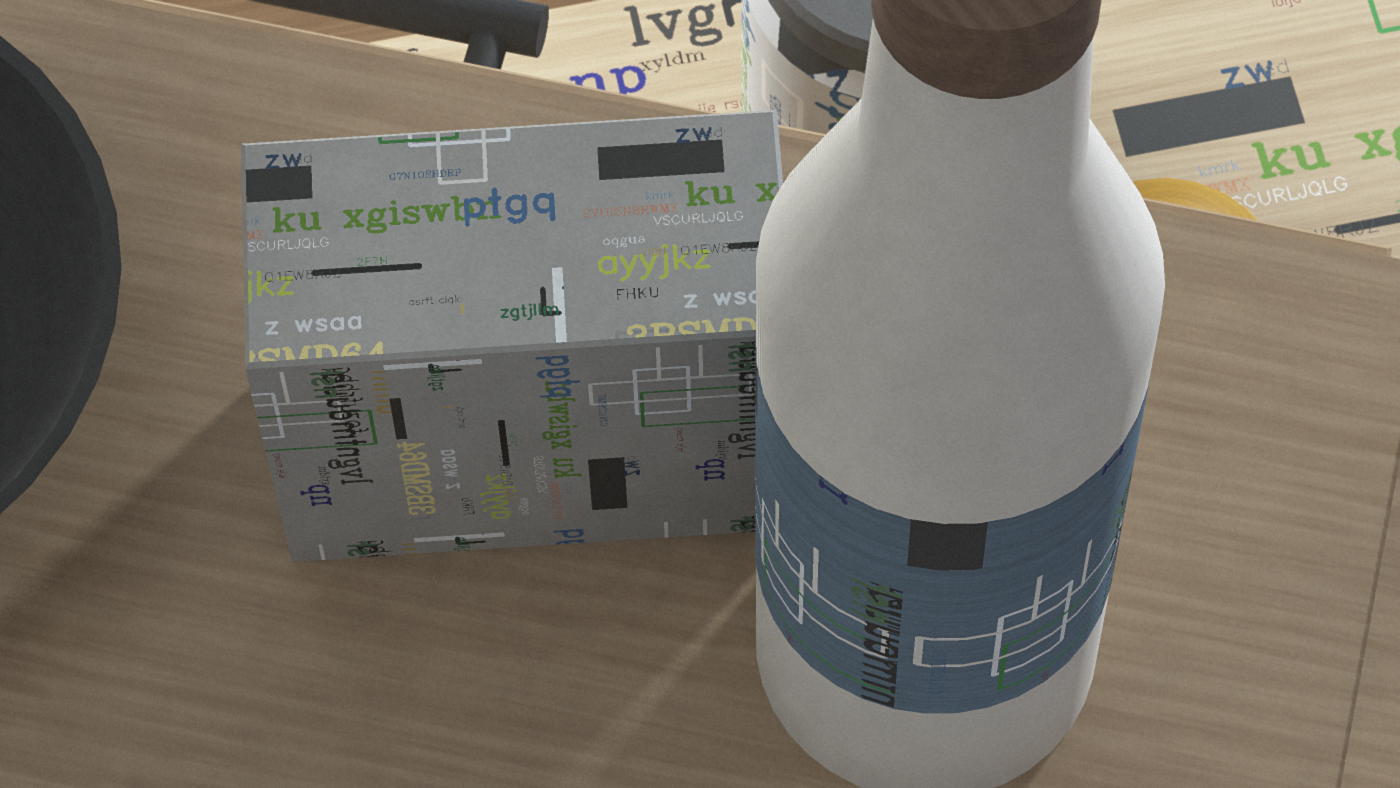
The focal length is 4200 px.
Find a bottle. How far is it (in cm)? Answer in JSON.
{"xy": [949, 399], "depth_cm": 59.5}
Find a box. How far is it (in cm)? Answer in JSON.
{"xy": [508, 331], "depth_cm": 68.0}
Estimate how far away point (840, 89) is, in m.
1.08
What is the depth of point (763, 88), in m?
1.12
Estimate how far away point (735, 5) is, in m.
1.24
